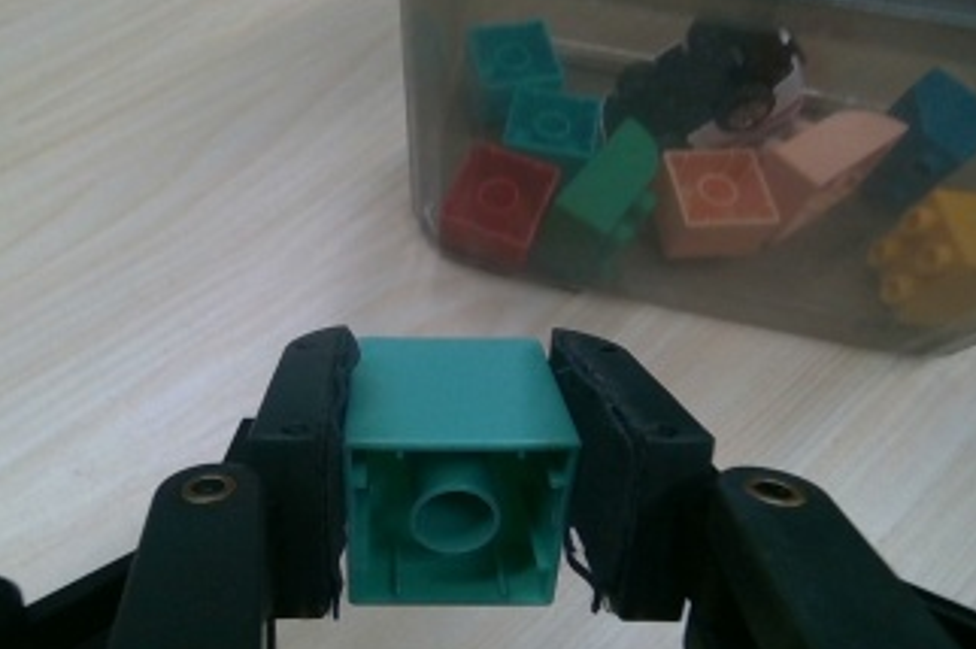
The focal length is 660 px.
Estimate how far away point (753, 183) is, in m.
0.163
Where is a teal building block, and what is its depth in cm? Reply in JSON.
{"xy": [513, 50], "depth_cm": 14.6}
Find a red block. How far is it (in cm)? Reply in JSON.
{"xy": [504, 186], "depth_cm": 19.1}
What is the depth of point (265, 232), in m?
0.244
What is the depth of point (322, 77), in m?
0.281
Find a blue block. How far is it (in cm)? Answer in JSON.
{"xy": [953, 119], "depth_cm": 13.3}
